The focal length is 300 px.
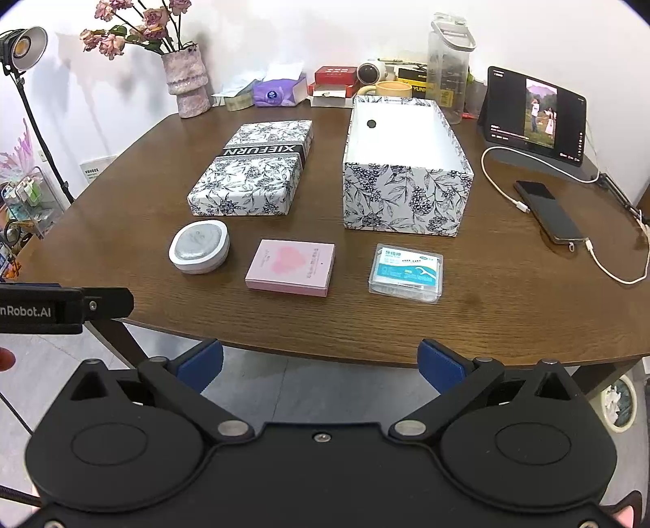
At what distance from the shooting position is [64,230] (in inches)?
18.94

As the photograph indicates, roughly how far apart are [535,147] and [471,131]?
168 mm

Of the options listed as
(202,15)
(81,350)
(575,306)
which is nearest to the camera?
(575,306)

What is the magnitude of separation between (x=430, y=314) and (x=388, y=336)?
55 millimetres

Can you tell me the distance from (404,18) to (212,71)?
1.942 feet

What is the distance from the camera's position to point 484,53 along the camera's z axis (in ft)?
1.915

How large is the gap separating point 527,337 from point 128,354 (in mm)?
947

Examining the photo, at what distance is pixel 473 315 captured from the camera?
0.982 ft

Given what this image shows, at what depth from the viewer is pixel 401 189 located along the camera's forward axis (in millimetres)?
338

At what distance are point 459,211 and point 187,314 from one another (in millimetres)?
350

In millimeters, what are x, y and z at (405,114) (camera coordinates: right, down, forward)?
(164, -280, 509)

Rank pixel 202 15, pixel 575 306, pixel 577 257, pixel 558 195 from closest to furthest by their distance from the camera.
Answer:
pixel 575 306, pixel 577 257, pixel 558 195, pixel 202 15

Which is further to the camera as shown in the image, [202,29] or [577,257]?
[202,29]

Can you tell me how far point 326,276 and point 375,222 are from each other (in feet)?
0.351

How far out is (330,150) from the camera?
1.811 ft

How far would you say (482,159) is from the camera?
518 millimetres

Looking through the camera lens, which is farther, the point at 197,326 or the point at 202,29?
the point at 202,29

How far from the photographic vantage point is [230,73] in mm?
777

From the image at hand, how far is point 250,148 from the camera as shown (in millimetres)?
507

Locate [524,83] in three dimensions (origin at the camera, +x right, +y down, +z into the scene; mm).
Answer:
(474, -411, 485)

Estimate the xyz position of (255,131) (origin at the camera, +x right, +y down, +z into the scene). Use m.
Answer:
(-0.126, -0.263, 0.559)

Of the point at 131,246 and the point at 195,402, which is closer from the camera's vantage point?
the point at 195,402

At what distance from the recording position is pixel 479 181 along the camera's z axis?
1.537 ft
